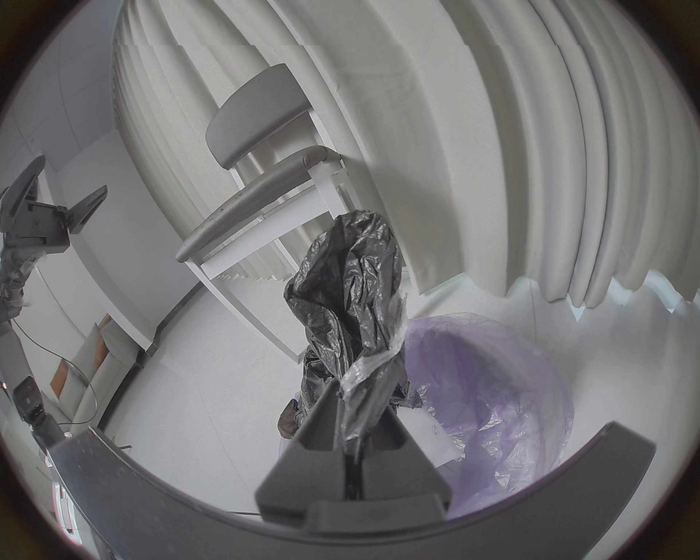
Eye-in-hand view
1. Please tell me whether the point at (286,337) or the point at (443,255) is farther from the camera.
The point at (286,337)
2. depth of the point at (276,297)
0.97 m
3. Is the point at (212,322) in front of the point at (358,316), as seen from the camera?
No
4. I'd like to know the distance between the point at (357,281) and the point at (212,322).
1.48 m
5. Which is closest to the camera between the point at (210,336) and the point at (357,281)?
The point at (357,281)
6. Estimate how far the point at (286,337) lies from the point at (210,336) in the physical scene.
0.72 m
